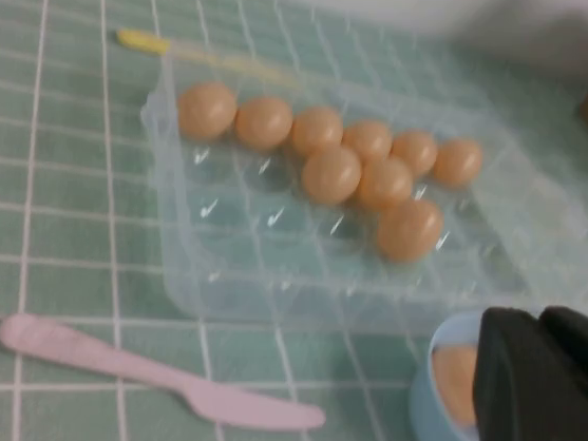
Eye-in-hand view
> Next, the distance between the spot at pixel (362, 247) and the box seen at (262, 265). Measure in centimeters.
9.2 centimeters.
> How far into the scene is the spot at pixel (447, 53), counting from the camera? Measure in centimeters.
83.9 centimeters.
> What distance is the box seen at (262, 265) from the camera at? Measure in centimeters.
42.2 centimeters.
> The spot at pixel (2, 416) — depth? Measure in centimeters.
28.7 centimeters.
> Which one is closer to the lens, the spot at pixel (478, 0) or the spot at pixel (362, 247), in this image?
The spot at pixel (362, 247).
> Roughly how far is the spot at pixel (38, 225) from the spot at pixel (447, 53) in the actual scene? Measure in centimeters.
62.4 centimeters.
